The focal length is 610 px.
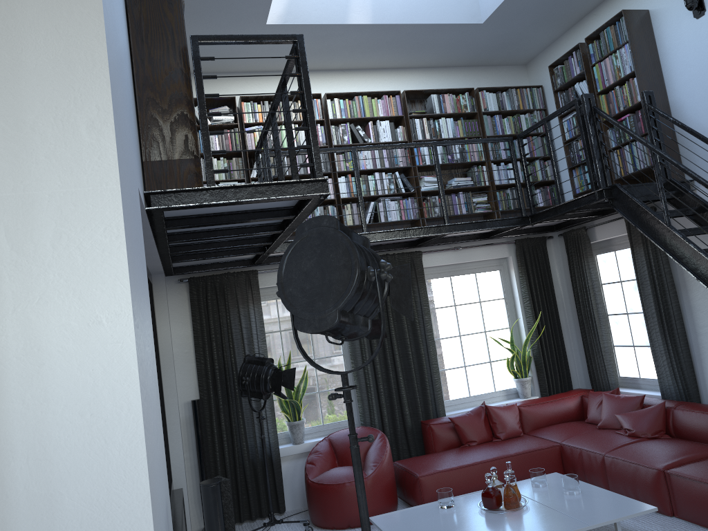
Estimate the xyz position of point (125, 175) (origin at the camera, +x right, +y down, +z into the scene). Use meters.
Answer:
(-0.70, -0.20, 1.87)

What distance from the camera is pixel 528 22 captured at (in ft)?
21.0

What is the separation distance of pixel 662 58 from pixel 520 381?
11.7 ft

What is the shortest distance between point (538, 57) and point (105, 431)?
696 centimetres

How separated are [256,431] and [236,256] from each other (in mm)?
1709

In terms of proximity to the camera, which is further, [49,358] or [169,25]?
[169,25]

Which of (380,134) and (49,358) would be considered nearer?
(49,358)

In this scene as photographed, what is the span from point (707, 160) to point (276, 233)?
12.1 feet

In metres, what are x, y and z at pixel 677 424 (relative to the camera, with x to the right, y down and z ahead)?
(2.78, 1.57, 5.26)

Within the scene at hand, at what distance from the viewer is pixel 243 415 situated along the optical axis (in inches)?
234

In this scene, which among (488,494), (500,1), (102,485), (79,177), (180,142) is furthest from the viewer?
(500,1)

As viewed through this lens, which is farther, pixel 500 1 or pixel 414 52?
pixel 414 52

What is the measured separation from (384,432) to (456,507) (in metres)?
1.68

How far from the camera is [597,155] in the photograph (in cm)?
513

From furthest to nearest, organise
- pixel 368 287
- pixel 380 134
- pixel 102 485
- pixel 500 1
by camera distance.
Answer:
pixel 380 134
pixel 500 1
pixel 368 287
pixel 102 485

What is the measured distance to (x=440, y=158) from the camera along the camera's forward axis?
22.2ft

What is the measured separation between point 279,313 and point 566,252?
332 cm

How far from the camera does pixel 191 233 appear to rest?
4216mm

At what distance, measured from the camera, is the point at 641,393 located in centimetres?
615

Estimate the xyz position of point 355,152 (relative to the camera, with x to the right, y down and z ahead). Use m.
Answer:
(0.01, -0.83, 5.78)

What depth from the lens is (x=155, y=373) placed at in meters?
2.34

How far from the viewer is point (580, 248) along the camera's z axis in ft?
22.1

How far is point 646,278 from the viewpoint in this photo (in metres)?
5.83
